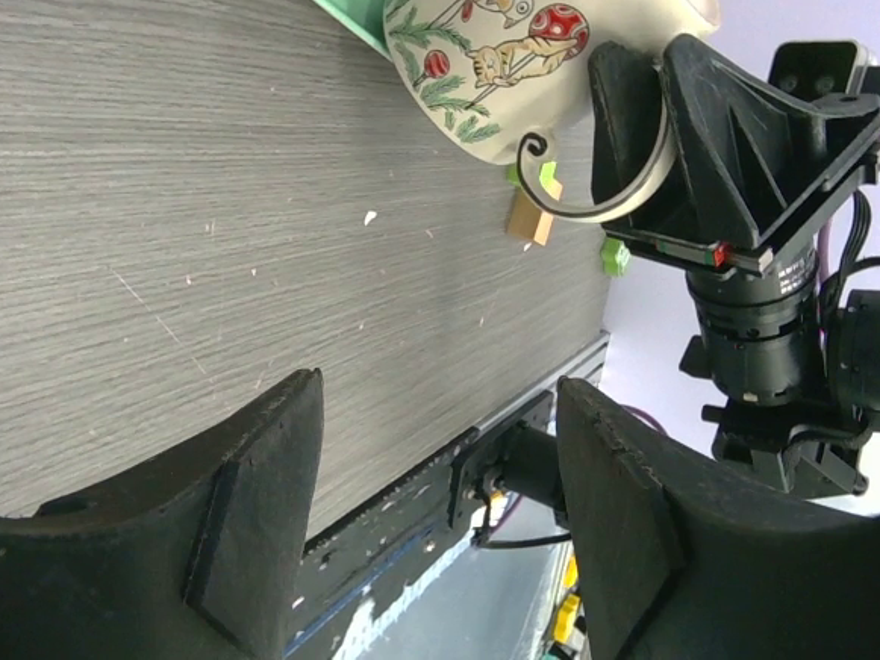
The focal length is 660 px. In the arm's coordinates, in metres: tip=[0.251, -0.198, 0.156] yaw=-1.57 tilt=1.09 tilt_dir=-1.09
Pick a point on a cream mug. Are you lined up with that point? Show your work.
Cream mug: pixel (503, 9)
Spot straight below the gripper: (67, 259)
Gap right in the picture ~ 0.138 m
Gap up in the picture ~ 0.073 m
Picture right, in the arm's axes = (cos(yaw), sin(yaw)) = (cos(-1.57), sin(-1.57)) = (0.001, -1.000)
Picture up, in the arm's axes = (-sin(yaw), cos(yaw)) = (1.000, 0.001)
Move = gap right * picture right + gap up * picture up = 0.138 * (0.001, -1.000) + 0.073 * (1.000, 0.001) = (0.073, -0.138) m
Goal = tip + move = (0.251, -0.198) + (0.073, -0.138) = (0.324, -0.336) m
Distance to move = sqrt(0.073**2 + (-0.138)**2) = 0.156 m
Lined up (within 0.02 m)? 0.156 >= 0.02, so no
